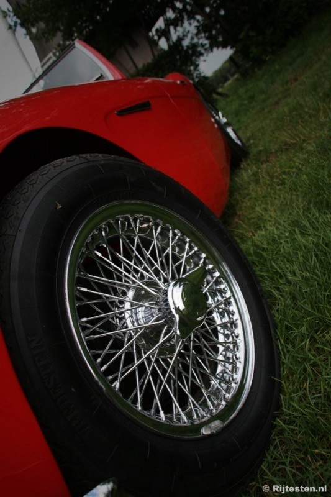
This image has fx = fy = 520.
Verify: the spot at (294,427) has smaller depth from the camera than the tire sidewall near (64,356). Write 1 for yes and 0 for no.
0
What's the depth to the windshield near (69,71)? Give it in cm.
It's 214.6 centimetres away.
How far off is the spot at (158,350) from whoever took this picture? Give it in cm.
Approximately 115.8 centimetres.
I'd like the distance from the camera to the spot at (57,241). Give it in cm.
It's roughly 100.3 centimetres from the lens.
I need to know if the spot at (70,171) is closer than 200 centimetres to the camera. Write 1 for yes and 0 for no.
1
